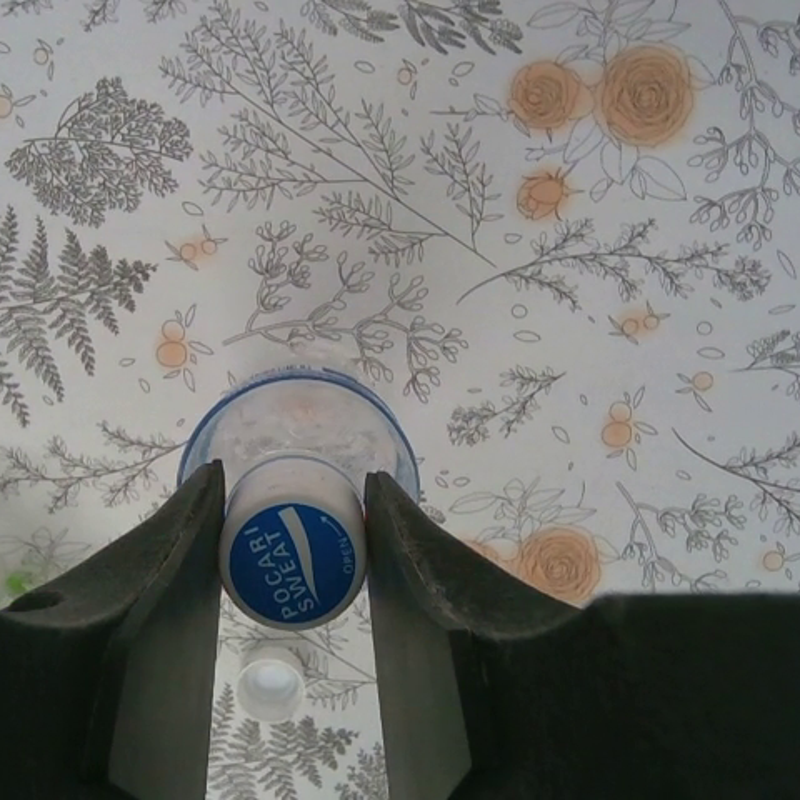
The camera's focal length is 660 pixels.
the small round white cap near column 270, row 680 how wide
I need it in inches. 1.2
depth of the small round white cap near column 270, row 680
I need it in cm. 30.1
